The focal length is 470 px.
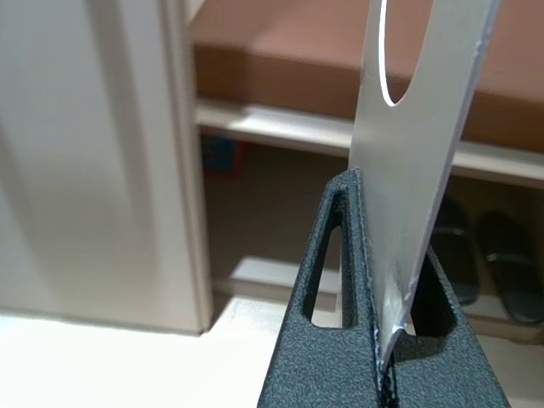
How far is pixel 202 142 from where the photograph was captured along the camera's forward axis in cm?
105.3

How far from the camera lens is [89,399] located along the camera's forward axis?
0.833 metres

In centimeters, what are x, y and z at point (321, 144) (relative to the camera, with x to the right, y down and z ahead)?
(7.1, -8.4, 66.9)

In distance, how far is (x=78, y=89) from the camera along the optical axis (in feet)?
1.829

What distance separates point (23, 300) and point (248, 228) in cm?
43.7

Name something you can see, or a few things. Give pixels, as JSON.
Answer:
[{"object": "sign", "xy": [423, 93]}]

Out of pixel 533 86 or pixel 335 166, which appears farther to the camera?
pixel 335 166

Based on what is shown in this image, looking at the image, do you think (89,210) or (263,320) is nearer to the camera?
(89,210)

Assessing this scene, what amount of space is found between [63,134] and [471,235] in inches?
31.69

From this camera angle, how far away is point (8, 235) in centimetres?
76.4

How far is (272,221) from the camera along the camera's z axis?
104.4cm

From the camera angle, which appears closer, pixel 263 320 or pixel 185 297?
pixel 185 297

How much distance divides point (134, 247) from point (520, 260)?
74.4 cm

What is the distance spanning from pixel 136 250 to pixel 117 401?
0.928 feet

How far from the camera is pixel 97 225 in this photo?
2.367ft

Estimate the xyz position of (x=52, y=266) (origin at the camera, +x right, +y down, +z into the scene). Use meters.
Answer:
(-0.356, 0.103, 0.809)

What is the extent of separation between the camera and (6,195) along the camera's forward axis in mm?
701

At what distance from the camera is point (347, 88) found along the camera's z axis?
2.167 feet
